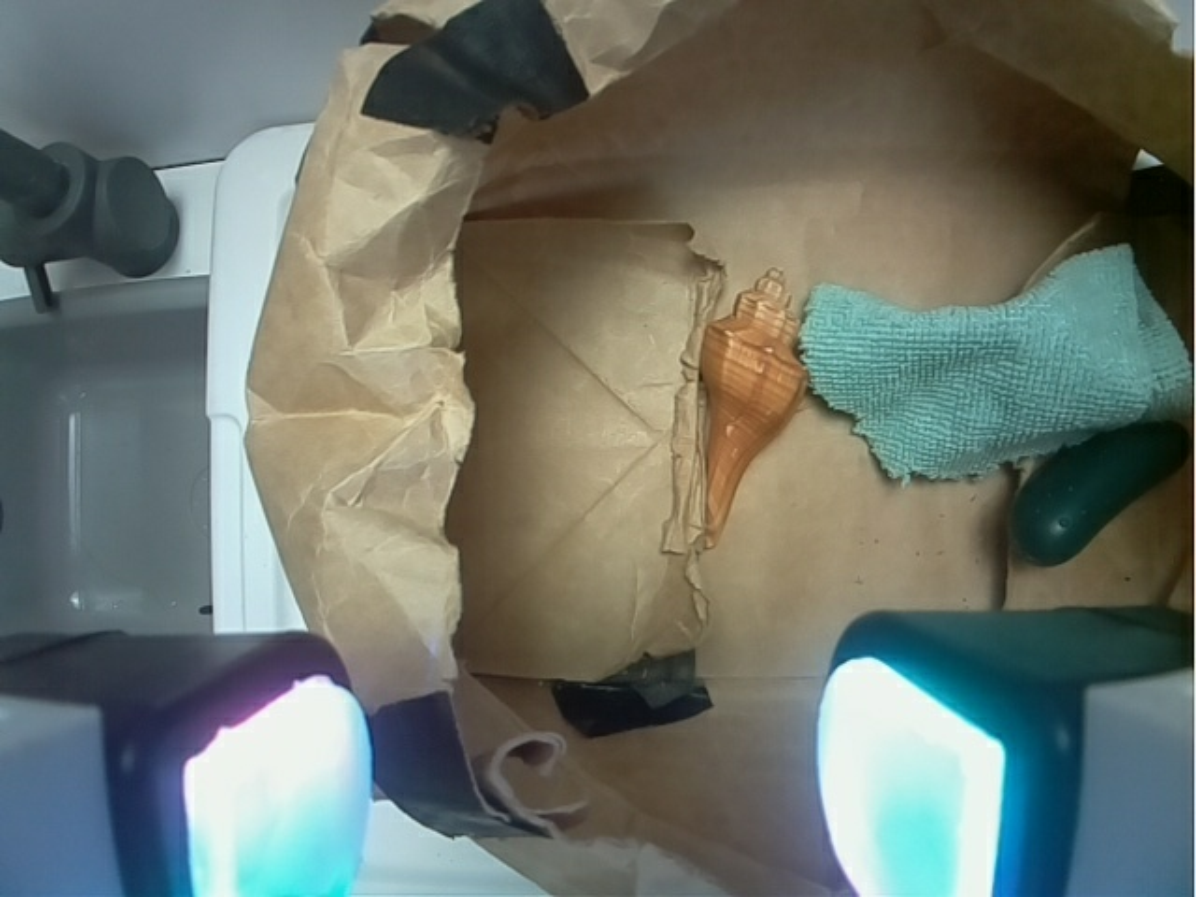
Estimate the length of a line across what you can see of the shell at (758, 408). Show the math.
True size ≈ 2.7 cm
Edges: (706, 410), (798, 407)
Apparent size = sqrt((798 - 706)^2 + (410 - 407)^2) = 92 px
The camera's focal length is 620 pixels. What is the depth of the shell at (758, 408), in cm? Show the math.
Distance = focal length * true size / apparent size = 620 * 2.7 / 92 = 18.2 cm
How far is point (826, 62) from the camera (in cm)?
17.4
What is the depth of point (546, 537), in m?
0.205
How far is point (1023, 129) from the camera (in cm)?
18.3
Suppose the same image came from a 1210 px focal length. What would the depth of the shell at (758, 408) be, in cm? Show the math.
Distance = focal length * true size / apparent size = 1210 * 2.7 / 92 = 35.5 cm
